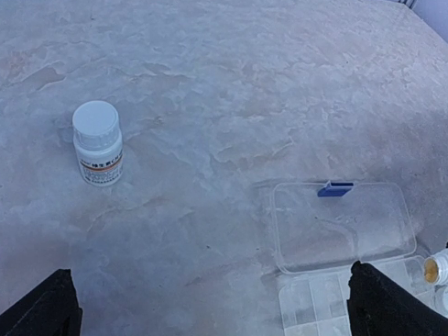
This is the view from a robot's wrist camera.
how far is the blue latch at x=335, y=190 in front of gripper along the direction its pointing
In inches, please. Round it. ~5 inches
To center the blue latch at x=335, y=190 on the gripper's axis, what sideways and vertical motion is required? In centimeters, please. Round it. right: 10 centimeters; down: 7 centimeters
